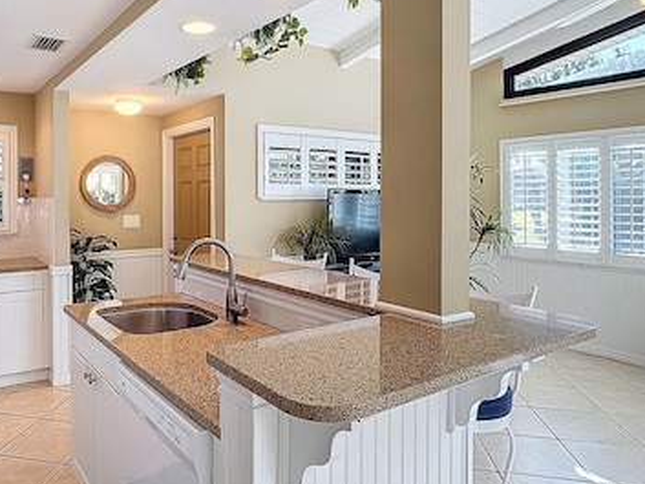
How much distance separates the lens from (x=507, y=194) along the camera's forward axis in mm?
5866

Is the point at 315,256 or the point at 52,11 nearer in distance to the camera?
the point at 52,11

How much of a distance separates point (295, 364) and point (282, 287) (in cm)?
95

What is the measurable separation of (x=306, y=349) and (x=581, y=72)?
17.0ft

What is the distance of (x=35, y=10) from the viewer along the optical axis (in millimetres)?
2131

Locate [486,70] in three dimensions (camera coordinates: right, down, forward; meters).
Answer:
(1.72, -1.92, 5.91)

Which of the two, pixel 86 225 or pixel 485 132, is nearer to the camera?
pixel 86 225

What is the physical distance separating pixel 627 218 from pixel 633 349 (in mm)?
1144

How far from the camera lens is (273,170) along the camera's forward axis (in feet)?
15.1

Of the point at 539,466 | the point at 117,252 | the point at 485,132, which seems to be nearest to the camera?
the point at 539,466

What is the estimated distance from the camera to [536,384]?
4412mm

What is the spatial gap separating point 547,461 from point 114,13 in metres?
3.31

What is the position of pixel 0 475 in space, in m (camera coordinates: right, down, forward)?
(-1.68, 1.22, 2.42)

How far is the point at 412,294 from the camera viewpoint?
1507mm

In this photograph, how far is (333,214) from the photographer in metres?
4.86

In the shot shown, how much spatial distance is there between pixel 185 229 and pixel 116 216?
69 cm

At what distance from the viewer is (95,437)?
198 cm

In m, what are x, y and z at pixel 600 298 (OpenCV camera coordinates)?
(2.42, 0.48, 5.28)

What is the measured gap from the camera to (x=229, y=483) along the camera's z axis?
1.13 meters

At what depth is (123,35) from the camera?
7.47ft

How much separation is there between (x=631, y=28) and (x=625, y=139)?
1.00 m

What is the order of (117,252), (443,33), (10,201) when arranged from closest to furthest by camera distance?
(443,33), (10,201), (117,252)

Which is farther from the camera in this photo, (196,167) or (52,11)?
(196,167)
